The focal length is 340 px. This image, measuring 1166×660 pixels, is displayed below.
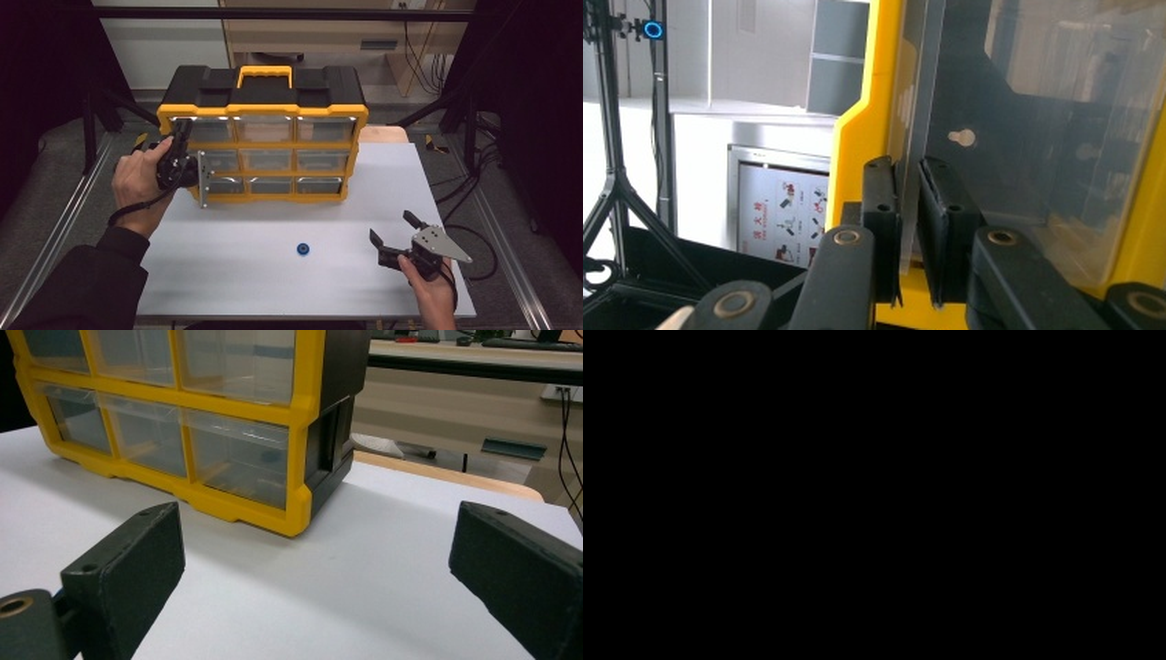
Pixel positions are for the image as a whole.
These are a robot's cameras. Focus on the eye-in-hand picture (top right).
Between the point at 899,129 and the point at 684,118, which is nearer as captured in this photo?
the point at 899,129

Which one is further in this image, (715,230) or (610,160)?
(715,230)

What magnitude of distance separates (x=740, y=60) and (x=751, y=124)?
932 mm

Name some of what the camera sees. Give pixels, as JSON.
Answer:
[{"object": "thin transparent drawer wall", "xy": [915, 120]}]

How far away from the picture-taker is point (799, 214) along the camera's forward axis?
132.8cm

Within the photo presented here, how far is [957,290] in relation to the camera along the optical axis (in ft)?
0.256

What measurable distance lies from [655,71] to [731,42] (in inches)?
29.04

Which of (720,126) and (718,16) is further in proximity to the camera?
(718,16)

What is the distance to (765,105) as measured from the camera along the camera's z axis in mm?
1832

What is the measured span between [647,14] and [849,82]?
2.916ft

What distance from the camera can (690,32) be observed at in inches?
66.62

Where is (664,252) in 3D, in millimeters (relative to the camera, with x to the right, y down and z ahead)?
(-775, 321, 1227)

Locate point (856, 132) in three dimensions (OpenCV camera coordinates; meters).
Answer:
(-0.006, -0.010, 0.105)

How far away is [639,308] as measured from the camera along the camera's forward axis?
4.060ft

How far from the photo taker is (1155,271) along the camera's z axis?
105mm

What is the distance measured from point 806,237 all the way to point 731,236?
0.350 meters

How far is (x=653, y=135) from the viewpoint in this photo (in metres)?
1.370

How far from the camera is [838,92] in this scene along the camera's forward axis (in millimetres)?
1765
